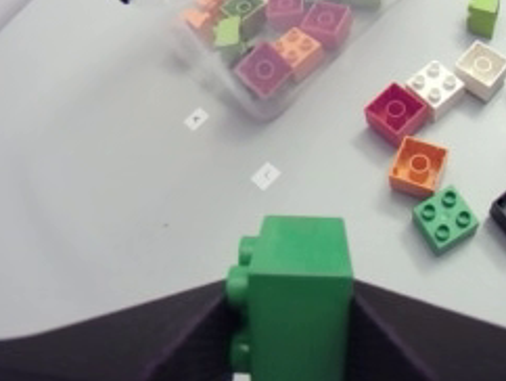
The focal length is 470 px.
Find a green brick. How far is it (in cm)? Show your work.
Position in the image: (442, 216)
Opposite edges: (431, 197), (459, 242)
Apparent span = √((459 − 431)² + (242 − 197)²) = 53 px
Real span ≈ 3.3 cm
Distance from the camera = focal length × real span ÷ apparent span = 470 × 3.3 ÷ 53 = 29.3 cm
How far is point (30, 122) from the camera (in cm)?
44.3
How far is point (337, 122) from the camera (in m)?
0.353
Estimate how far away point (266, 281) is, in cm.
8.7
